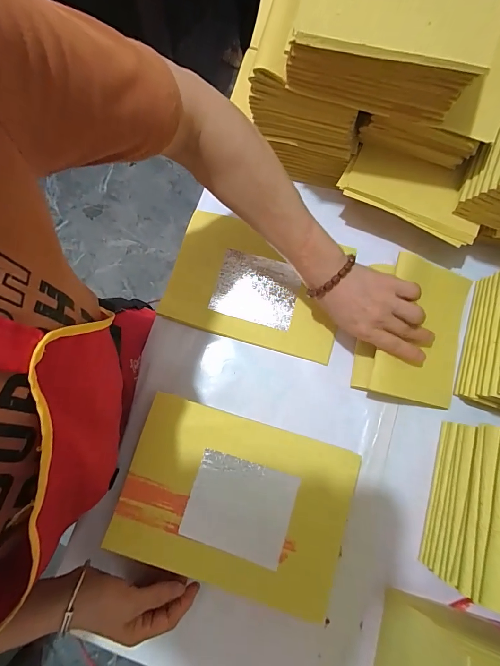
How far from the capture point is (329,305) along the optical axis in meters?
0.380

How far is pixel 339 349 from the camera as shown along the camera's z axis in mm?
446

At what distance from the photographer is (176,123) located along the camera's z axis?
246 millimetres

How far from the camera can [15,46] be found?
160 millimetres

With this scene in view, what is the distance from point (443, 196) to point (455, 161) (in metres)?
0.037

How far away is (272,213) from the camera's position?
328 millimetres

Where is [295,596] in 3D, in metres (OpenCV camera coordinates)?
(0.043, 0.248, 0.329)

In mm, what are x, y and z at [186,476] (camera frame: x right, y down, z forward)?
(-65, 149, 361)

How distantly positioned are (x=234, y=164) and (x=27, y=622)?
0.430 metres

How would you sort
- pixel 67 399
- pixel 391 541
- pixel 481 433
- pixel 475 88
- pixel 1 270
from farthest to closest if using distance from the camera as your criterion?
pixel 391 541 → pixel 481 433 → pixel 475 88 → pixel 67 399 → pixel 1 270

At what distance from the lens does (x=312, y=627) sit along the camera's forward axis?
0.388 m

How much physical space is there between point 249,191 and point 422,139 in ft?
0.698

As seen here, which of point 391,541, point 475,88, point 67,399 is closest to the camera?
point 67,399

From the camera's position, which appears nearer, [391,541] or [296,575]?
[296,575]

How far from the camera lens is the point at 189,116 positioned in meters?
0.261

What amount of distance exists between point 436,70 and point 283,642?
58.0cm

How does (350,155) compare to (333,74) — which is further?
(350,155)

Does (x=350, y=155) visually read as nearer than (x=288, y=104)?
No

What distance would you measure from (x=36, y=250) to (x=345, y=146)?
0.364 metres

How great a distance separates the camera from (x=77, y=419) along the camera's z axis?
23.1 centimetres

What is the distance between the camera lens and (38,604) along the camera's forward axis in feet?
1.021

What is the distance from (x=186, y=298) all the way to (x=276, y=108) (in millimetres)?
241

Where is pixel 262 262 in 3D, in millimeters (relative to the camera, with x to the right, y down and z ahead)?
(16, -94, 465)
